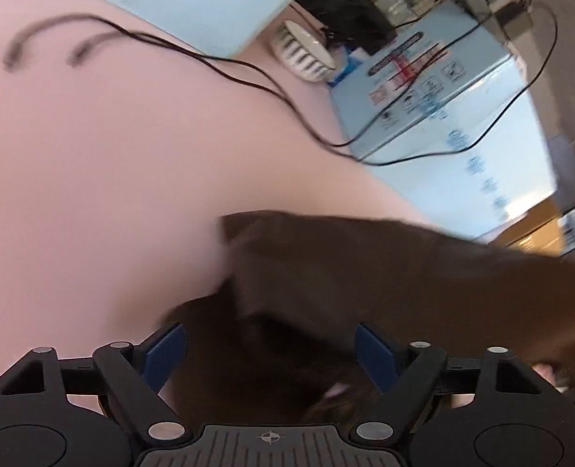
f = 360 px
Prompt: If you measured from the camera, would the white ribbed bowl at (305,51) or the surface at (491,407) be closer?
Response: the surface at (491,407)

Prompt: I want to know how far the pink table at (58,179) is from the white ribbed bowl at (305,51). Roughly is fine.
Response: 387 mm

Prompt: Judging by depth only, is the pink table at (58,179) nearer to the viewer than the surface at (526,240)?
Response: yes

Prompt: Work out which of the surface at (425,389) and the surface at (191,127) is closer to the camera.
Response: the surface at (425,389)

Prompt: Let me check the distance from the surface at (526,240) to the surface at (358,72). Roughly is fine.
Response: 691 mm

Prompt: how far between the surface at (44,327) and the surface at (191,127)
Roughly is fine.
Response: 188 mm

